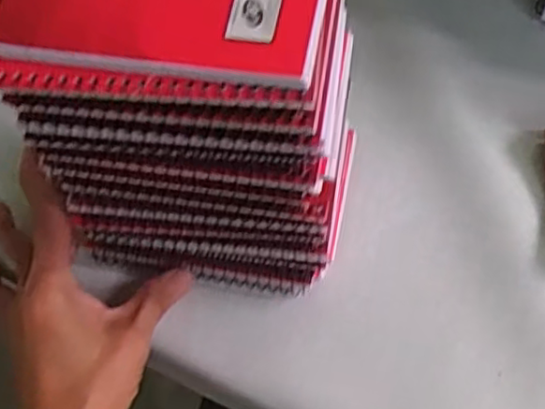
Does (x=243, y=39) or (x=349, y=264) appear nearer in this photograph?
(x=243, y=39)

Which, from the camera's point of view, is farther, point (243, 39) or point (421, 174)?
point (421, 174)

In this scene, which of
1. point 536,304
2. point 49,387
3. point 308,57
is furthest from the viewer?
point 536,304

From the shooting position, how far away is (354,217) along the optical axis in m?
0.378

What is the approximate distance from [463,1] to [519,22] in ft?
0.127

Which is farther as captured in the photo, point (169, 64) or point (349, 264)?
point (349, 264)

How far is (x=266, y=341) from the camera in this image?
34.8 cm

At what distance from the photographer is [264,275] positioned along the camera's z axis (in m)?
0.355

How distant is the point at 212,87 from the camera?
262 mm

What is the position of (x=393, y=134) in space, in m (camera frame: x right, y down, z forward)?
(0.074, -0.042, 0.396)

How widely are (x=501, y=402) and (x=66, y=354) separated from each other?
21.5cm

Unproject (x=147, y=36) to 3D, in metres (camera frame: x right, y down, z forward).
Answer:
(-0.049, -0.067, 0.272)

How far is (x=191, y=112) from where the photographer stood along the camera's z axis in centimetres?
27.0

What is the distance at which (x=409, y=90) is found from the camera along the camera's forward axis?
40.8 cm

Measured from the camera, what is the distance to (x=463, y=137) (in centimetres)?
39.1

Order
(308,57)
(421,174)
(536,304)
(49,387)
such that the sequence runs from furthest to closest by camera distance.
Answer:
(421,174), (536,304), (49,387), (308,57)

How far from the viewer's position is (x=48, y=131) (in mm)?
292

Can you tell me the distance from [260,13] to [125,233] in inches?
5.55

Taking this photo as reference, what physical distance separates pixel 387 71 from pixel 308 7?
15.6cm

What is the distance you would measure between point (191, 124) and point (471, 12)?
244mm

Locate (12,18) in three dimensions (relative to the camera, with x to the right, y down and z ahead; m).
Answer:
(-0.104, -0.075, 0.281)

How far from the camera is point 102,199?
331 millimetres

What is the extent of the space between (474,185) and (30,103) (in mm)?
238
